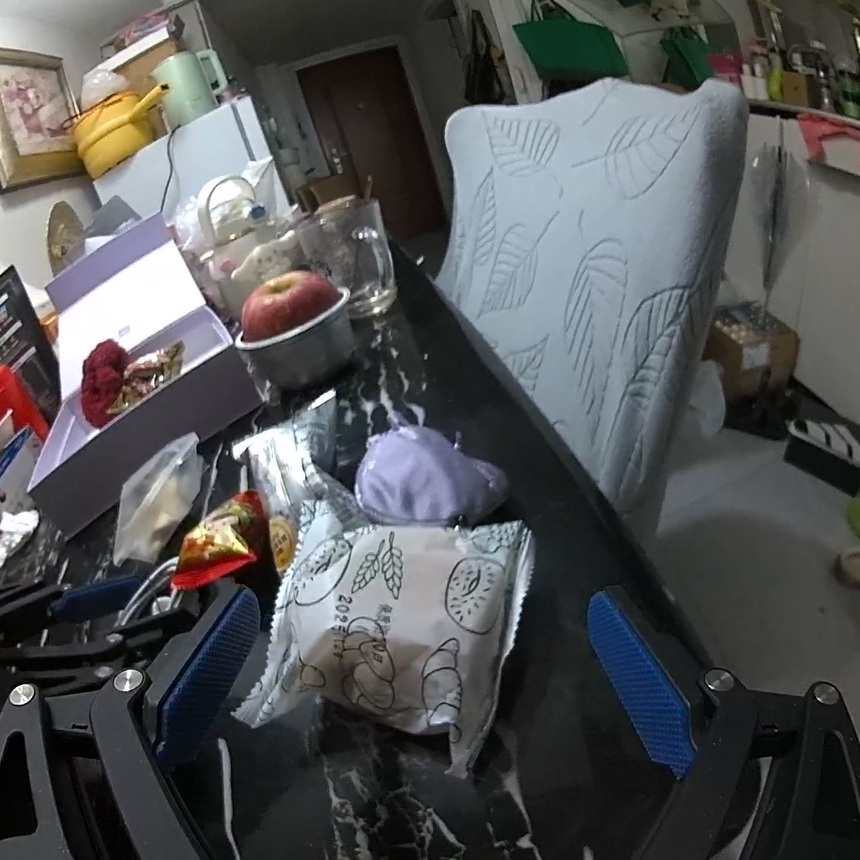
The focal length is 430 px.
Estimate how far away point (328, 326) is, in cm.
28.9
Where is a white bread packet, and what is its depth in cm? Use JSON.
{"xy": [396, 622], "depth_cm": 11.1}
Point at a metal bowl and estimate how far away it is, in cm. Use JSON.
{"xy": [302, 357], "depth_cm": 29.1}
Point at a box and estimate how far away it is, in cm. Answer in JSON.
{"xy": [749, 341], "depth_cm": 100.7}
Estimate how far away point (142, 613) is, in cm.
19.7
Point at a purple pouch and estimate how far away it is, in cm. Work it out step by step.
Location: (415, 477)
Opposite edges: (362, 461), (499, 505)
Size in pixels = √((499 - 362)² + (505 - 461)²) = 144 px
True size ≈ 5.9 cm
Distance from the camera = focal length · true size / size in pixels = 430 · 5.9 / 144 = 17.6 cm
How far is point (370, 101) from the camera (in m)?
2.690
